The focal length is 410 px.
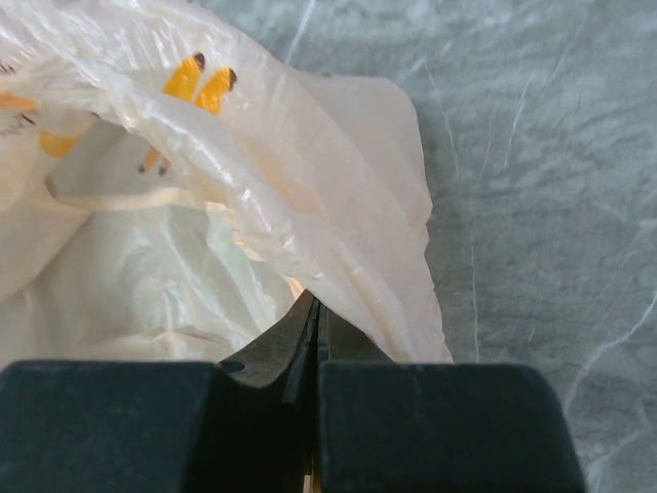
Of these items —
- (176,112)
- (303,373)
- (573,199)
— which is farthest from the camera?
(573,199)

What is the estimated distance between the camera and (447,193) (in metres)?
0.211

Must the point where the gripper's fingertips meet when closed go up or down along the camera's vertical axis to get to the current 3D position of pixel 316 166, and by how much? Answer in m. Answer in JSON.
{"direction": "up", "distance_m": 0.043}

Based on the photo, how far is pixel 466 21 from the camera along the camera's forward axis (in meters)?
0.214

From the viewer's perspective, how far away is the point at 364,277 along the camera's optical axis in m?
0.111

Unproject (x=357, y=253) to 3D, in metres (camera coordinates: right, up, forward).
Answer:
(0.006, -0.002, 0.116)

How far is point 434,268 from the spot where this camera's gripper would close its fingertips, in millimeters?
84

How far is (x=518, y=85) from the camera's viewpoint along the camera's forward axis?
0.202m

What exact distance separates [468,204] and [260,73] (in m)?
0.126

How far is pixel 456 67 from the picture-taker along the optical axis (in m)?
0.215

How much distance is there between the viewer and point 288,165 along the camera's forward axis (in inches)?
4.83

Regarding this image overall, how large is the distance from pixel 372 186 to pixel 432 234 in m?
0.079

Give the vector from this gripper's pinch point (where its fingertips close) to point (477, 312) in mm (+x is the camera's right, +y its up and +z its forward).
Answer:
(76, -16, 52)

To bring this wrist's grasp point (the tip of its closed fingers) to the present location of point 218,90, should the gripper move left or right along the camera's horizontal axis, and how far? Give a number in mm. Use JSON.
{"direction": "left", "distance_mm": 32}

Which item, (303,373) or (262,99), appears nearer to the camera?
(303,373)

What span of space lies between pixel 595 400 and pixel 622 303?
4.5 centimetres

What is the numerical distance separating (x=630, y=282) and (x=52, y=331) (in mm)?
358

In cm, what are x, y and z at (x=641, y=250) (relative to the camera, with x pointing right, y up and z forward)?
(13.6, -0.2, 17.9)

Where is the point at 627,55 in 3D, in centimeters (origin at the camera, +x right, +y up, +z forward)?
(13.6, 8.8, 18.6)

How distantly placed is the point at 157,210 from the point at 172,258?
0.115 feet

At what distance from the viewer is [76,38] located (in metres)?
0.137

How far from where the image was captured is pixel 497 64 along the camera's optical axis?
20.7 centimetres

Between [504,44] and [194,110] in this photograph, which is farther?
[504,44]

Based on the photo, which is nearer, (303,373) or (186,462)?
(186,462)

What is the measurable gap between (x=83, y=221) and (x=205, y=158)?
226 millimetres

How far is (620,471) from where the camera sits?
0.176 meters

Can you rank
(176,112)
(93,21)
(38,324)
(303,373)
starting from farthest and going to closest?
(38,324), (93,21), (176,112), (303,373)
